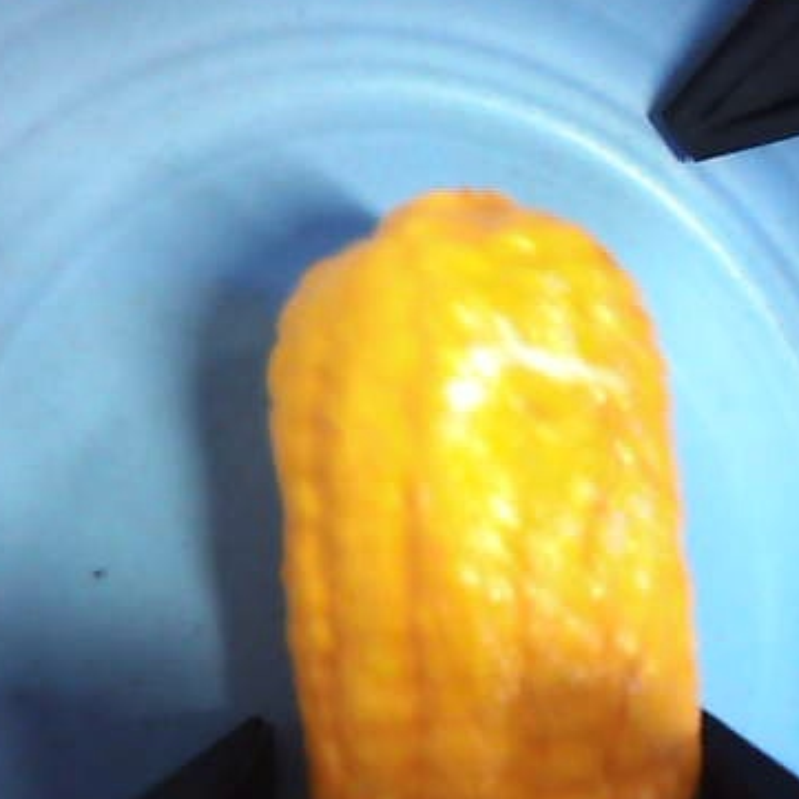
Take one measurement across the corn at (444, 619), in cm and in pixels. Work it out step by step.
True size ≈ 4.4 cm
Edges: (291, 632), (692, 599)
Apparent size = sqrt((692 - 291)^2 + (632 - 599)^2) = 402 px
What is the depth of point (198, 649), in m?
0.132
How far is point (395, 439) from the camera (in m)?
0.101
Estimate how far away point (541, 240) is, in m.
0.111
